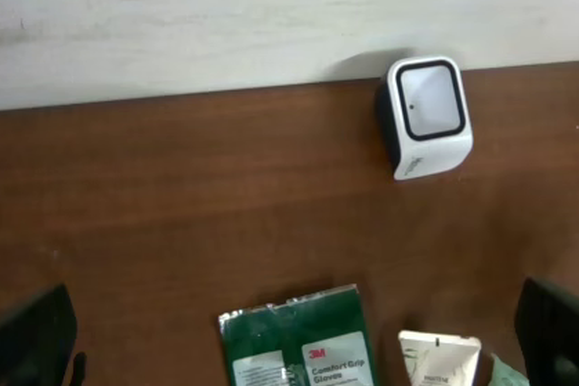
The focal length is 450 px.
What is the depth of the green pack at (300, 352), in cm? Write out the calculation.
Real size ~ 13.9 cm
Endpoints: (228, 367), (367, 339)
Size in pixels = sqrt((367 - 228)**2 + (367 - 339)**2) = 142 px
Depth = focal length * real size / size in pixels = 450 * 13.9 / 142 = 44.0 cm
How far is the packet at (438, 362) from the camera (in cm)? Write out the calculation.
Real size ~ 6.6 cm
Endpoints: (405, 362), (477, 362)
Size in pixels = 477 - 405 = 72 px
Depth = focal length * real size / size in pixels = 450 * 6.6 / 72 = 41.2 cm
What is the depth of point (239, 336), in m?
0.44
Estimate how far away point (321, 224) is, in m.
0.51
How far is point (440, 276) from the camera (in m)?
0.50
